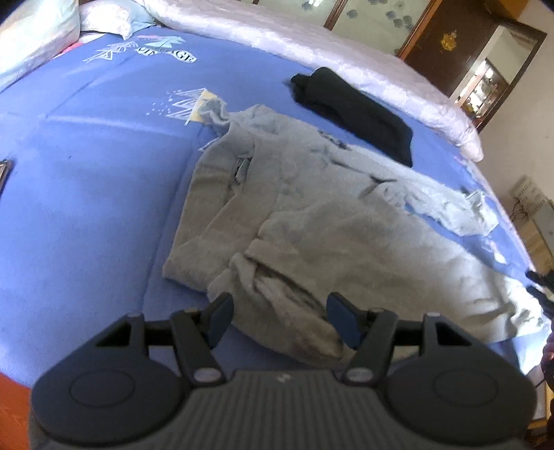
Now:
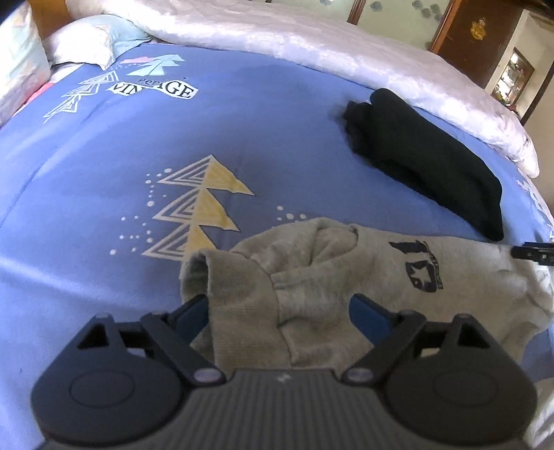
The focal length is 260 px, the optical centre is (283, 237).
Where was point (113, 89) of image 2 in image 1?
[138, 50]
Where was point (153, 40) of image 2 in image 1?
[158, 25]
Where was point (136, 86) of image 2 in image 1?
[154, 51]
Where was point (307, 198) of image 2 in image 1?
hidden
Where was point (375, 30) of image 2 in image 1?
[348, 36]
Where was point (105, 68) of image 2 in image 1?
[125, 38]
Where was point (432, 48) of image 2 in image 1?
[400, 55]
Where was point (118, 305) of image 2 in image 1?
[149, 130]
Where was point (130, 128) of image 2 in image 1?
[154, 71]
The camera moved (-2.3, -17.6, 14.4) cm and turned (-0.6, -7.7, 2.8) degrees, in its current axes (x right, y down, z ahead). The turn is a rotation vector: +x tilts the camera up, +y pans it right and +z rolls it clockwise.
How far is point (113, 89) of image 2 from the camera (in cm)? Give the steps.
Match in image 1: (138, 50)
Lens distortion: too large to triangulate
Depth by eye ≈ 30.5 cm
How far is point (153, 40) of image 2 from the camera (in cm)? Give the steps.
Match in image 1: (158, 25)
Lens distortion: too large to triangulate
Depth by eye ≈ 50.3 cm
